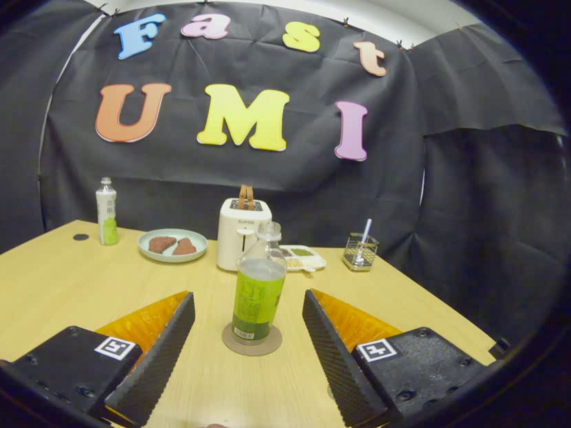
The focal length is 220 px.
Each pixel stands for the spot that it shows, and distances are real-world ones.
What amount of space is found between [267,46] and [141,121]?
0.62 metres

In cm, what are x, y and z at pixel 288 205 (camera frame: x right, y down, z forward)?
(1.1, -3.5, 82.0)

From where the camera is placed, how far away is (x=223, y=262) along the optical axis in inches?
19.56

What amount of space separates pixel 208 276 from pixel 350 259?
395mm

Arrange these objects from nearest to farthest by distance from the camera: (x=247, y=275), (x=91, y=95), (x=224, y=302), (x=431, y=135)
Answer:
(x=247, y=275), (x=224, y=302), (x=91, y=95), (x=431, y=135)

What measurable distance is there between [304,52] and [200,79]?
0.47 meters

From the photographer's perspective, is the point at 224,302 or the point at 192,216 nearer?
the point at 224,302

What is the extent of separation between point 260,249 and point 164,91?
78.0 cm

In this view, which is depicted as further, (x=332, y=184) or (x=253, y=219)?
(x=332, y=184)

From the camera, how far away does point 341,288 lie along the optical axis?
1.588 feet

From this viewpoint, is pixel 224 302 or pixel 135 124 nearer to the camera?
pixel 224 302

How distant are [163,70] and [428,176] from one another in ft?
4.16

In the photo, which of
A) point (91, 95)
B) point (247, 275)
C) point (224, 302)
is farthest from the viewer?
point (91, 95)

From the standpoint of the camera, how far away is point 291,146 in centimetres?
77.9

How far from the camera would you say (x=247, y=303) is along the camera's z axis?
0.25m

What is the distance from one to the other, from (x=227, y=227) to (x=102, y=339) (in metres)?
0.43

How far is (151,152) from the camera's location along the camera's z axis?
25.39 inches

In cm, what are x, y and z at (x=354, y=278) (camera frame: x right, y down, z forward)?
(18.9, 19.6, 54.8)

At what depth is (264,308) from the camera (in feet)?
0.82

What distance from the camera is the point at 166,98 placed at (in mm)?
615

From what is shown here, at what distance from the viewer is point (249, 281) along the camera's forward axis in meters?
0.24

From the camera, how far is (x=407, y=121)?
0.85 m

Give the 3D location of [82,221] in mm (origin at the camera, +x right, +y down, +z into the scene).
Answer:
(-789, 44, 596)
